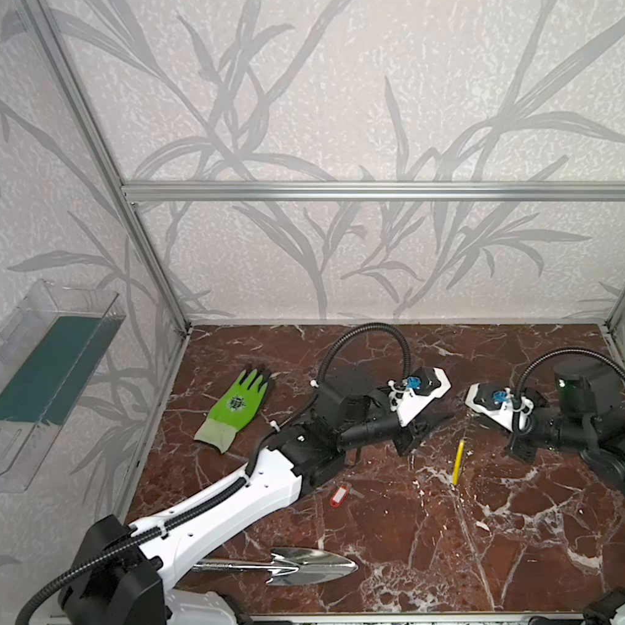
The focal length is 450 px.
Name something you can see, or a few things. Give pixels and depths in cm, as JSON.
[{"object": "small red key cap", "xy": [342, 493], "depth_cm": 92.6}, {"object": "green work glove", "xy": [237, 408], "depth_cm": 104.8}, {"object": "silver garden trowel", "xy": [285, 566], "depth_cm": 83.7}]
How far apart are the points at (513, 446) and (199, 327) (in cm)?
93.9
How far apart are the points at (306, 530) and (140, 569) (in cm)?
49.2
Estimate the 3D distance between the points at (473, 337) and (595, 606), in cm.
69.2
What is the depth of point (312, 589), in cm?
81.5
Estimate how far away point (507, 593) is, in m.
0.81
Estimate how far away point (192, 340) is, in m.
1.20
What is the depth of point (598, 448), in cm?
52.9
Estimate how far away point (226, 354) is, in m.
1.18
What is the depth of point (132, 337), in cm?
104.9
